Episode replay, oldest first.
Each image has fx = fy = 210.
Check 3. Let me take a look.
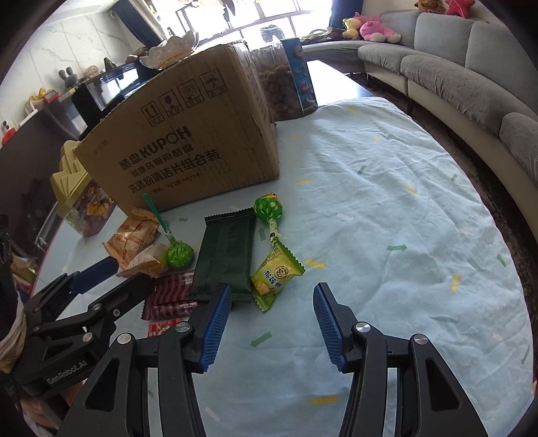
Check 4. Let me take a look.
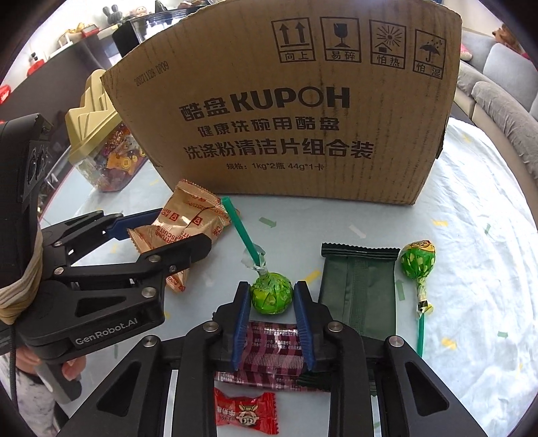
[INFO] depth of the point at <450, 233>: 5 in.
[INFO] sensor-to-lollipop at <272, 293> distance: 4 in.
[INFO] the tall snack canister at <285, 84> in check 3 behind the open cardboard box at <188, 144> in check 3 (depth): 3 in.
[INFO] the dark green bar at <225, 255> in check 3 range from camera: 6 in.
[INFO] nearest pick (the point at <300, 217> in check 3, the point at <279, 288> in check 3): The point at <279, 288> in check 3.
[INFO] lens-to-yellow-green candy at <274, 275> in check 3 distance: 5 in.
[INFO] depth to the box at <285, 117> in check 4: 4 in.
